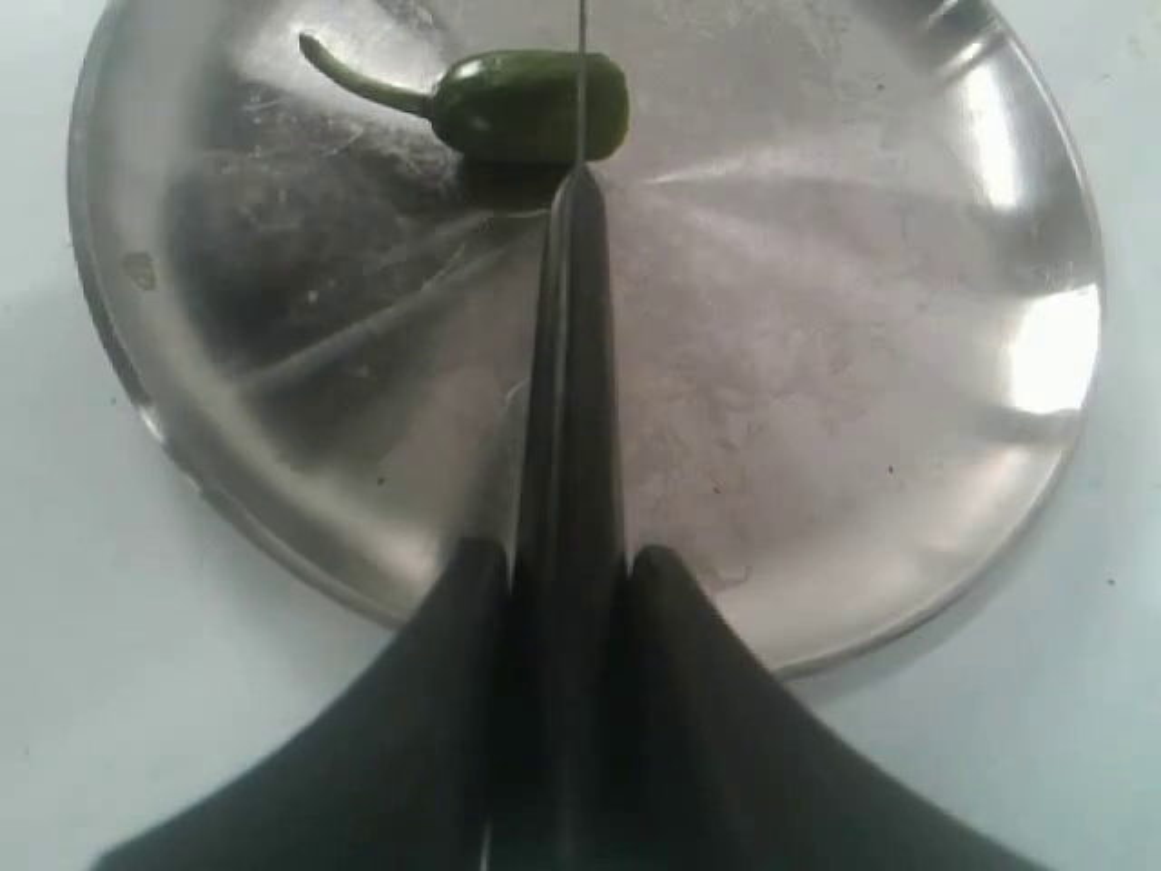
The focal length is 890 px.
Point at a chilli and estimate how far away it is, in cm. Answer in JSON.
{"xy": [526, 106], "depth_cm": 21.1}
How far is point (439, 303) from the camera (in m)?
0.214
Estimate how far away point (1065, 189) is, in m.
0.255
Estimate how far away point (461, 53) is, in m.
0.244
